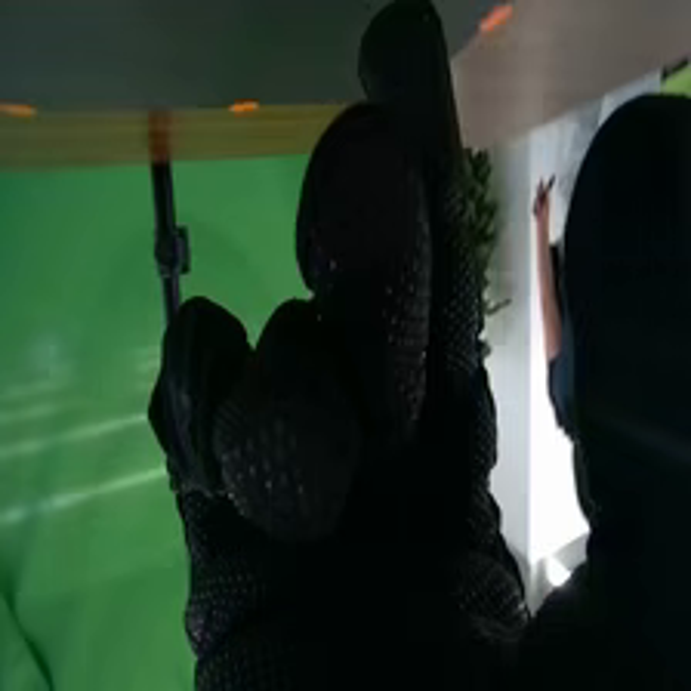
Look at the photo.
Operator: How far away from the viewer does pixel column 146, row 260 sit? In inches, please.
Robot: 44.5
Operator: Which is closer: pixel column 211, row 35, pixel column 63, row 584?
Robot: pixel column 211, row 35
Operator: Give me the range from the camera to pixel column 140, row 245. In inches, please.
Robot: 44.2
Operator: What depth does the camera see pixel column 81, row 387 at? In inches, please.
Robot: 42.7
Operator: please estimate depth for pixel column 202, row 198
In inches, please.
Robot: 44.3
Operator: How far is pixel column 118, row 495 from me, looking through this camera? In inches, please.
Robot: 44.7
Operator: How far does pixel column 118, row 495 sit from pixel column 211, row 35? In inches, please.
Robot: 47.7
